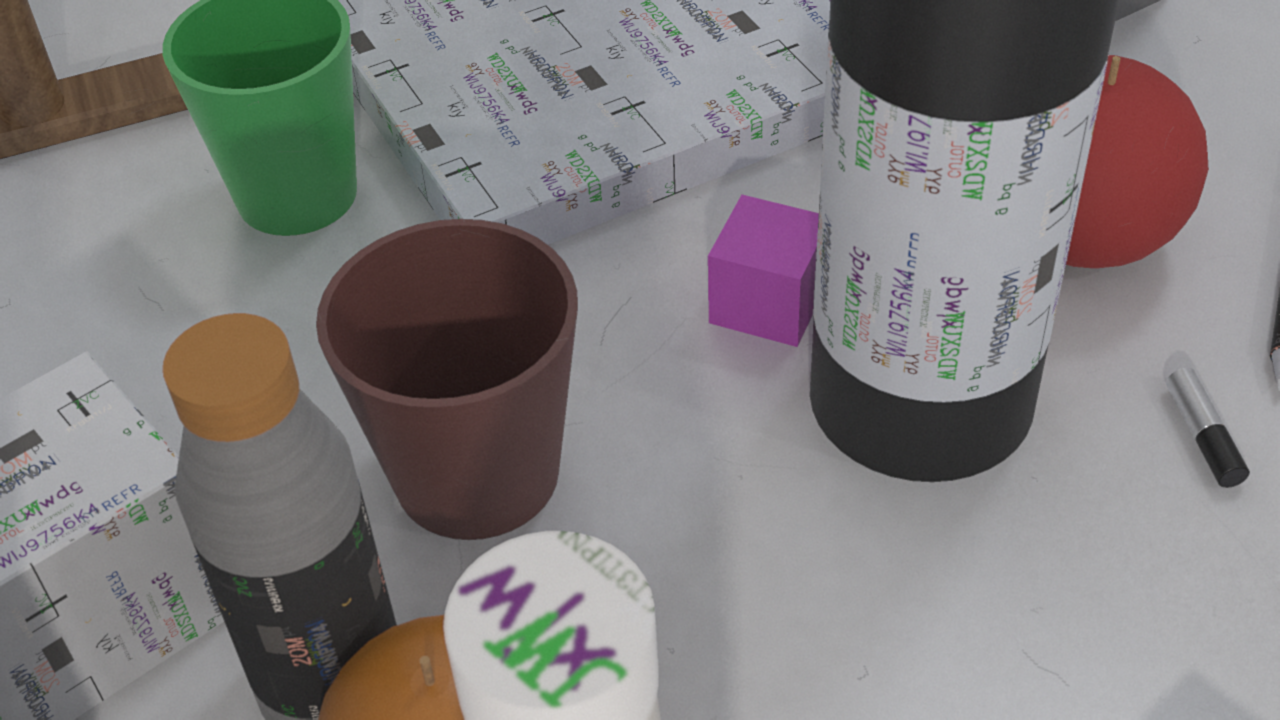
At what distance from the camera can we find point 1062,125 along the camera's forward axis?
1.448ft

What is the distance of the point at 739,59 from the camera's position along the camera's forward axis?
2.171 feet

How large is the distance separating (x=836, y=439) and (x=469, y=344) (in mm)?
125

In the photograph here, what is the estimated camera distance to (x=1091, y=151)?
1.823ft

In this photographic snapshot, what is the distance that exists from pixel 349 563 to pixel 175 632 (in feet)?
0.314

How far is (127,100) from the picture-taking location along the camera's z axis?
675mm

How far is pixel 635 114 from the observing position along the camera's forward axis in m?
0.641

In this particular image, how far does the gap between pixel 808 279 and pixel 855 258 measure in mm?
85

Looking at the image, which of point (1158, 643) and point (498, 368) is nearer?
point (1158, 643)

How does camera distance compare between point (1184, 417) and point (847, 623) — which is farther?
point (1184, 417)

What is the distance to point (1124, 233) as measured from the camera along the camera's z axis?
22.26 inches

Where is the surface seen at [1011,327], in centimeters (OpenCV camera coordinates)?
(11.0, -1.0, 49.4)

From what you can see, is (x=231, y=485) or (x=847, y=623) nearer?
(x=231, y=485)

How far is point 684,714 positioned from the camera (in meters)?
0.488

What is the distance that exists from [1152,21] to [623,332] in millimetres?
281

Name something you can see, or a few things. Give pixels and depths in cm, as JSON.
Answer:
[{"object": "cup", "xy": [455, 343], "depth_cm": 54.7}, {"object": "battery", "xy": [1207, 428], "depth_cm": 54.0}]

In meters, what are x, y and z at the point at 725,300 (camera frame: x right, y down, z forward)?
(0.030, -0.021, 0.582)

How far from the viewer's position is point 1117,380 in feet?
1.866
